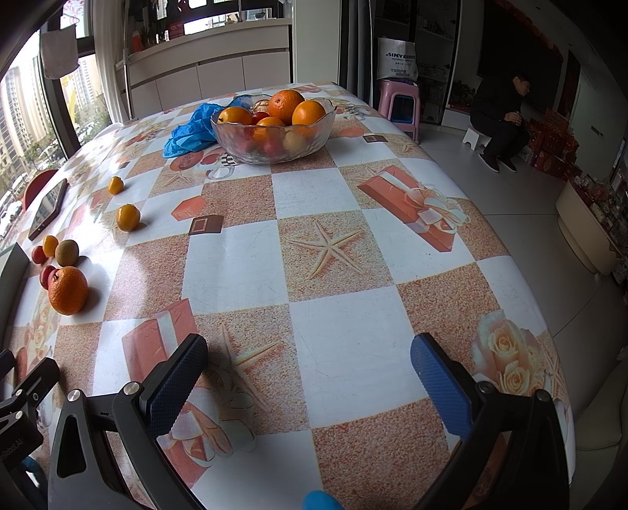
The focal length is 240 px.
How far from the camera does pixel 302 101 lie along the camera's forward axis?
202 mm

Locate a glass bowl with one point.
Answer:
(275, 151)

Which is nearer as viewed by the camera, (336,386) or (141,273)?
(336,386)

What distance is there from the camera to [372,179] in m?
0.194

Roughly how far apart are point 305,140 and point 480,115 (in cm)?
192.2

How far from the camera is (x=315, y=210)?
6.70 inches

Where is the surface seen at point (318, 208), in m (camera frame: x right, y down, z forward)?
(0.007, -0.043, 0.171)

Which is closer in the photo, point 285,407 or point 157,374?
point 157,374

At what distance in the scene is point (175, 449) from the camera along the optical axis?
77 millimetres

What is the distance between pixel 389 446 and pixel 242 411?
0.068 meters

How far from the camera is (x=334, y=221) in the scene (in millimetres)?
164

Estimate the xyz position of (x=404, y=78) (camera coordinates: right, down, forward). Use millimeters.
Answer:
(621, -1227, 1108)

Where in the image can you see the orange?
(68, 290)

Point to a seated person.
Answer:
(504,118)

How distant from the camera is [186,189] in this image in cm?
19.5

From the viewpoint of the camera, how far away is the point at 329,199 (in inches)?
7.02

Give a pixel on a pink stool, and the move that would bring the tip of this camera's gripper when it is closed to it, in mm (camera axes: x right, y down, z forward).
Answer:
(398, 104), offset (607, -1134, 1136)

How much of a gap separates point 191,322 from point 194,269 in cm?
3.6

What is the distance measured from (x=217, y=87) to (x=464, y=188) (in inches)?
64.01

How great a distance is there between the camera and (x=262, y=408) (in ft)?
0.309
